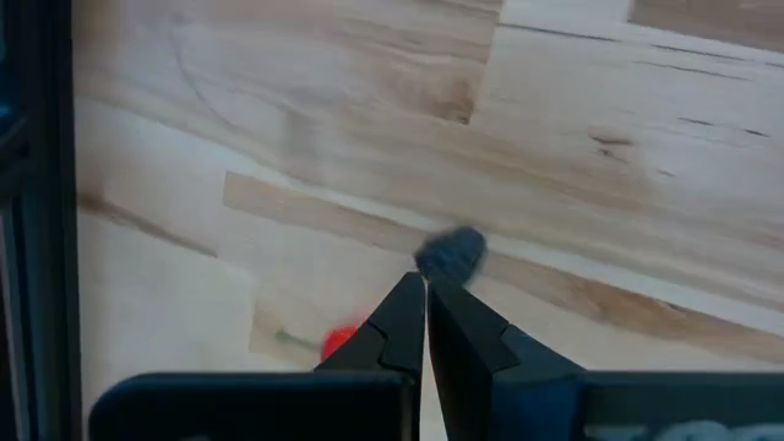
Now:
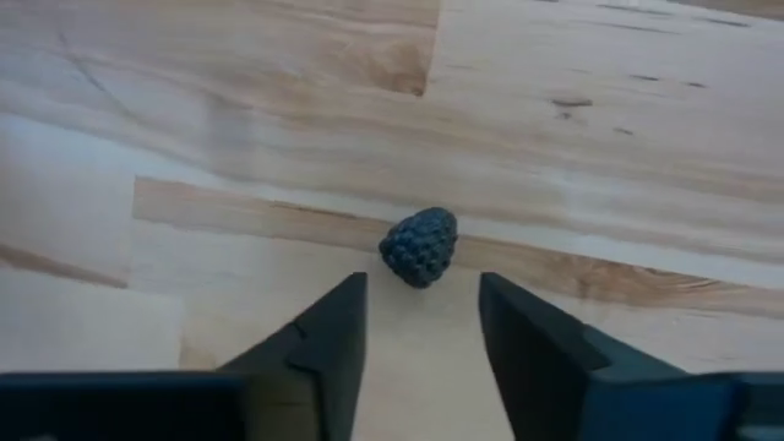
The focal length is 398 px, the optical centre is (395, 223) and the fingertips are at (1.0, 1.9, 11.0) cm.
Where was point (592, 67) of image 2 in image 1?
[638, 108]
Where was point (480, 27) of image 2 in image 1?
[529, 63]
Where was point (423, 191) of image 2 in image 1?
[460, 208]
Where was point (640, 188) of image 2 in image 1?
[671, 227]
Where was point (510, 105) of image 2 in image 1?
[550, 139]
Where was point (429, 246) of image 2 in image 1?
[455, 262]
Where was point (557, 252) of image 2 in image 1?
[580, 277]
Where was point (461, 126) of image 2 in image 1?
[502, 154]
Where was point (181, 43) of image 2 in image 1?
[268, 65]
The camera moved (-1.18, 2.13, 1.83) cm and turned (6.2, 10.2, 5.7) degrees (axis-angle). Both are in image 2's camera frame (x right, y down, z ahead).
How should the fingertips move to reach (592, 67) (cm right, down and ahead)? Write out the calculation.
In image 1: (638, 108)
Lens distortion: small
Without the rotation = (638, 108) rotated by (-6.2, -10.2, -5.7) degrees = (536, 143)
Disparity in y = 143 - 67 = 76 px
Pixels from centre = 143 - 223 = -80 px
Depth = (focal length × move down - pixels from centre × move ahead) / disparity = (398 × 2.13 - (-80) × 1.83) / 76 = (847.74 - (-146.4)) / 76 = 994.14 / 76 = 13.1 cm
Right of the camera = (x - centre x) × depth / focal length = (592 - 395) × 13.1 / 398 = 6.5 cm
Down from the camera = (y - centre y) × depth / focal length = (67 - 223) × 13.1 / 398 = -5.1 cm
From the fingertips = (right, down, depth) - fingertips = (6.5, -5.1, 13.1) - (1.0, 1.9, 11.0) = (5.5, -7.0, 2.1) cm
If I closed now, would that point be between the fingertips? no
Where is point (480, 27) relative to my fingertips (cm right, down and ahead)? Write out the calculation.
In image 1: (529, 63)
Lens distortion: small
Without the rotation = (529, 63) rotated by (-6.2, -10.2, -5.7) degrees = (437, 108)
Disparity in y = 108 - 27 = 81 px
Pixels from centre = 108 - 223 = -115 px
Depth = (focal length × move down - pixels from centre × move ahead) / disparity = (398 × 2.13 - (-115) × 1.83) / 81 = (847.74 - (-210.45)) / 81 = 1058.19 / 81 = 13.1 cm
Right of the camera = (x - centre x) × depth / focal length = (480 - 395) × 13.1 / 398 = 2.8 cm
Down from the camera = (y - centre y) × depth / focal length = (27 - 223) × 13.1 / 398 = -6.5 cm
From the fingertips = (right, down, depth) - fingertips = (2.8, -6.5, 13.1) - (1.0, 1.9, 11.0) = (1.8, -8.4, 2.1) cm
If I closed now, would that point be between the fingertips? no
